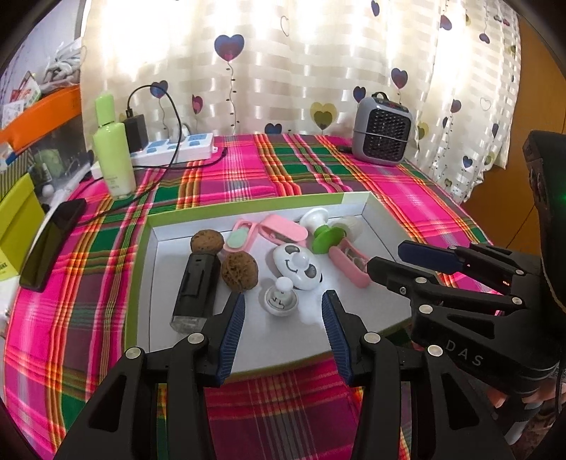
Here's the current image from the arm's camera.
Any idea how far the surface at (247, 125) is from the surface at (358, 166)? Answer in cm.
26.8
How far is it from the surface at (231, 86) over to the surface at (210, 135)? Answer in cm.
14.0
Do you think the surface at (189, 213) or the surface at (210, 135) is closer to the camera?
surface at (189, 213)
